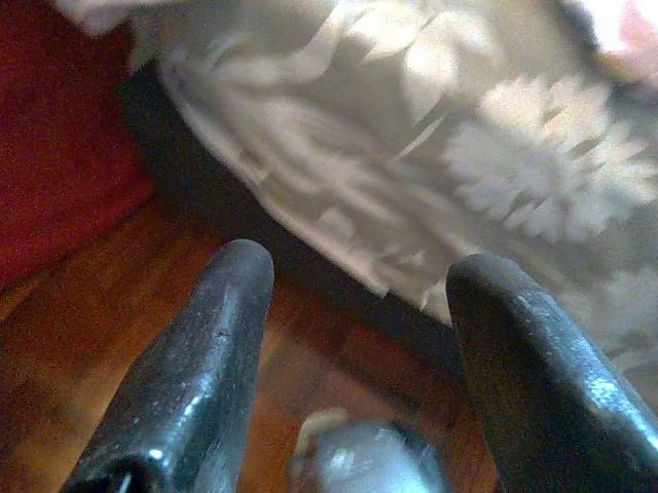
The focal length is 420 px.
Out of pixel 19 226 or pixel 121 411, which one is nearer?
pixel 121 411

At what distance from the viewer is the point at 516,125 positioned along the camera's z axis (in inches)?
8.71

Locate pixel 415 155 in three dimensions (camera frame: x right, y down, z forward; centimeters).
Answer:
(5.4, -5.7, 25.7)

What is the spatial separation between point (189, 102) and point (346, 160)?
0.136 meters

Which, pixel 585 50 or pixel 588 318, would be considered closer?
pixel 585 50

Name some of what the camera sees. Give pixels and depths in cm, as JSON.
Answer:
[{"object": "wooden floor", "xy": [123, 307], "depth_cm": 53.3}]

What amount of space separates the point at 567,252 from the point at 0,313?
61.0 cm

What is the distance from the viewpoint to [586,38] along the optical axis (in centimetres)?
20.6

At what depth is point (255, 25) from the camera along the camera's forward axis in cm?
24.3

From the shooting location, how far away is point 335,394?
0.531 metres

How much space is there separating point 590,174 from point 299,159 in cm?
18.3

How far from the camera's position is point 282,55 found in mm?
248

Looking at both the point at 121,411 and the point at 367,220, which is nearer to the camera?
the point at 121,411

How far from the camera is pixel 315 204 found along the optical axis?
0.335 m

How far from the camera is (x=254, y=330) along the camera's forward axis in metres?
0.076

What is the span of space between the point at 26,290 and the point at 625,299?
62.9cm

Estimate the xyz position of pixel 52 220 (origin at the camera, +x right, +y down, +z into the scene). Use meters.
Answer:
(-0.318, -0.031, 0.474)

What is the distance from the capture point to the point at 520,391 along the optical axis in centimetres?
6.7
